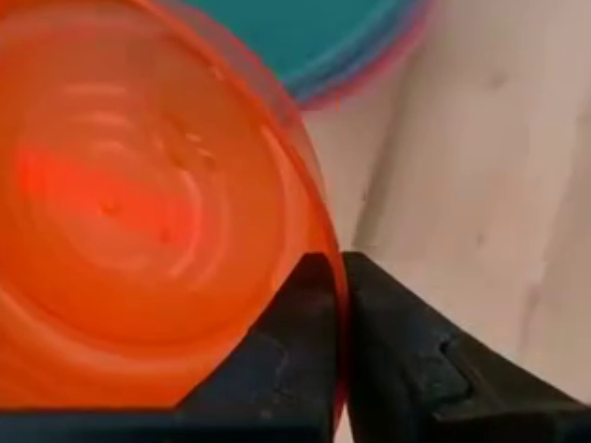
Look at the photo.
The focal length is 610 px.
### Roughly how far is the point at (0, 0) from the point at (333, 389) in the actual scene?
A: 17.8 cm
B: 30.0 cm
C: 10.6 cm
C

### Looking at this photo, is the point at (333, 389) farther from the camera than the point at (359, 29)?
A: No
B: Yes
A

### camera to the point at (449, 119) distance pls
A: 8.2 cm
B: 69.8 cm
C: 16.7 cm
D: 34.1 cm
D

